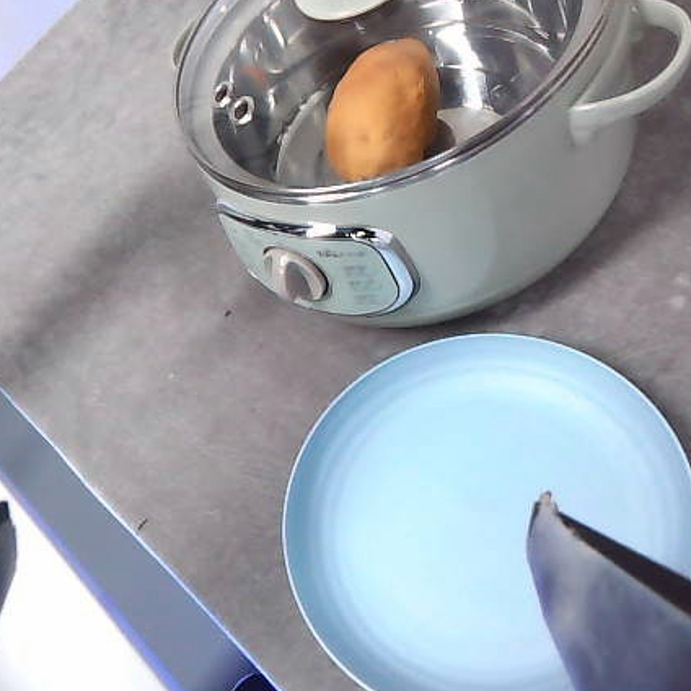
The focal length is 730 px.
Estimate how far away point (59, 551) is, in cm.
50.1
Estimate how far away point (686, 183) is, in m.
0.42
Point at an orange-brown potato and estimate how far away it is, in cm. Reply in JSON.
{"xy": [380, 108], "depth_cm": 41.1}
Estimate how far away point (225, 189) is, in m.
0.39
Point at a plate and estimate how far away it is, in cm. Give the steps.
Location: (489, 528)
Opposite edges: (352, 678), (615, 372)
Size in pixels = √((615 - 352)² + (678 - 372)²) = 403 px
True size ≈ 20.0 cm
Depth = focal length · true size / size in pixels = 730 · 20.0 / 403 = 36.2 cm
